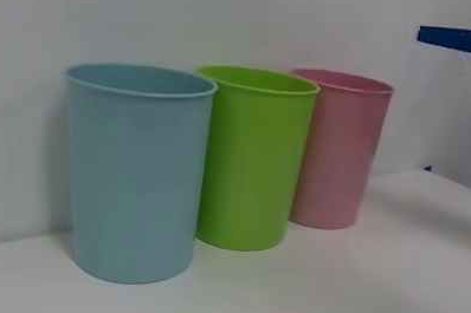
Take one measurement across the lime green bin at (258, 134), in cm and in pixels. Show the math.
Real span: about 24.4 cm
Opposite edges: (257, 70), (257, 249)
Apparent span = 249 - 70 = 179 px
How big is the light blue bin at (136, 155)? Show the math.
Real span: about 25.2 cm
Opposite edges: (142, 66), (142, 282)
Apparent span = 282 - 66 = 216 px
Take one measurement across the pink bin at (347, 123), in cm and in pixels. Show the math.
Real span: about 23.6 cm
Opposite edges: (340, 228), (343, 74)
Apparent span = sqrt((343 - 340)^2 + (228 - 74)^2) = 154 px
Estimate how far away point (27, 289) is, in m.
0.478
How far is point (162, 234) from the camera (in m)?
0.500
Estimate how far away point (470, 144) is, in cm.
113.4
